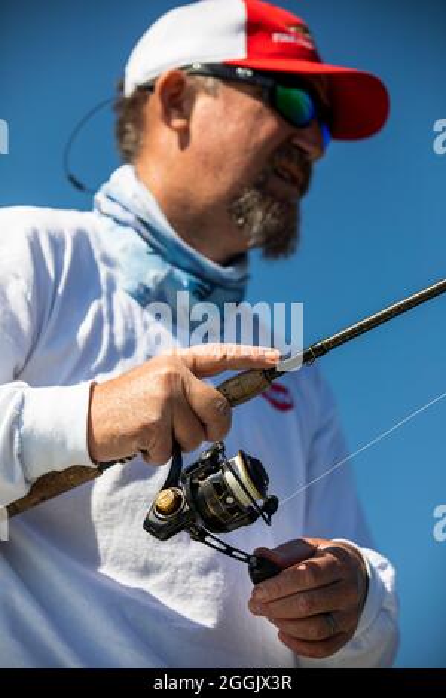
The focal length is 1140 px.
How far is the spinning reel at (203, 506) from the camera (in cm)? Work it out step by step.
Endpoints: (149, 509), (279, 569)
Actual size ≈ 25.7 cm
Size in pixels = √((279 − 149)² + (569 − 509)²) = 143 px
Depth = focal length × actual size / size in pixels = 1140 × 25.7 / 143 = 204.9 cm
